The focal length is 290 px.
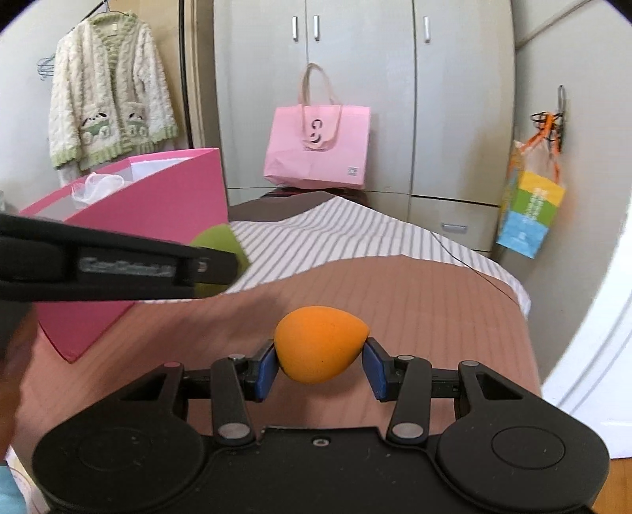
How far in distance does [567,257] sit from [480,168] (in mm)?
516

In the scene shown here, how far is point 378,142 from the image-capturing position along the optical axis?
886 mm

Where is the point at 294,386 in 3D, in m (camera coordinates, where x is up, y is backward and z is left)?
(-0.069, -0.180, 0.016)

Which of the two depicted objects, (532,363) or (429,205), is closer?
(532,363)

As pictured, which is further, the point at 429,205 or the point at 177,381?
the point at 429,205

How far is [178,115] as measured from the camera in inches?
40.29

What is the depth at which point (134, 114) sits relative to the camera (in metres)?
0.86

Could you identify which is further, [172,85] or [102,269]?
[172,85]

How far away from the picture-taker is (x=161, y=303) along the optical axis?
25.1cm

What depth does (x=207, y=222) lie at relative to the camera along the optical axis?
1.138ft

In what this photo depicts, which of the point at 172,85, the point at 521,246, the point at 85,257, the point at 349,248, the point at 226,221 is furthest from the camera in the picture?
the point at 172,85

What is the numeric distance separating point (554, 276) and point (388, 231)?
0.46m

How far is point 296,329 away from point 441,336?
0.460 ft

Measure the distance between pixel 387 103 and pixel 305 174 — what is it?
363mm

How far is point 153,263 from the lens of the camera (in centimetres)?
8.7

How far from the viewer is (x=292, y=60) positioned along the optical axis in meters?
0.78

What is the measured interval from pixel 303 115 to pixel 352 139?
7.32 inches

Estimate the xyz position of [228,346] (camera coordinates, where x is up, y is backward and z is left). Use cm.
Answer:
(-5.0, -21.0, 6.8)

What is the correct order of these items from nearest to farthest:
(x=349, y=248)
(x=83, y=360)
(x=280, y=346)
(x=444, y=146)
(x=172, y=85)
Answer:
(x=280, y=346), (x=83, y=360), (x=349, y=248), (x=444, y=146), (x=172, y=85)

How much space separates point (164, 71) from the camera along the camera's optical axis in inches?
35.80

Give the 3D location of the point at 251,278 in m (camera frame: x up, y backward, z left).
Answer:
(0.000, -0.284, 0.066)

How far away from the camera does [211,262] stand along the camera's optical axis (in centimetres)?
12.1

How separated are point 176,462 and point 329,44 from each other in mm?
1043
